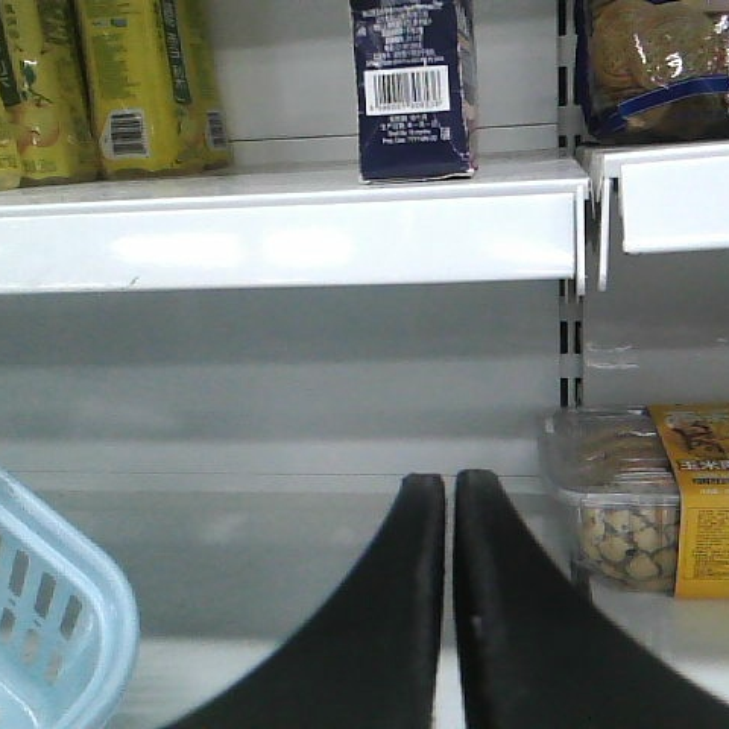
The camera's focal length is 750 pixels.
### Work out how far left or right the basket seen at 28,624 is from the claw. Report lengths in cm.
Left 20 cm

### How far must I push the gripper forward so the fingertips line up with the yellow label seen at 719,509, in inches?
12 in

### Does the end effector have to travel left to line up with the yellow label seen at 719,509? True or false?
False

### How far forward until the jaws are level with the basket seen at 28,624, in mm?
200 mm

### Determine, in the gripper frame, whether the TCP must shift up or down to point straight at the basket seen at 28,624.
Down

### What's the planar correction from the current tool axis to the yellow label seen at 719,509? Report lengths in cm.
Right 17 cm and down 20 cm

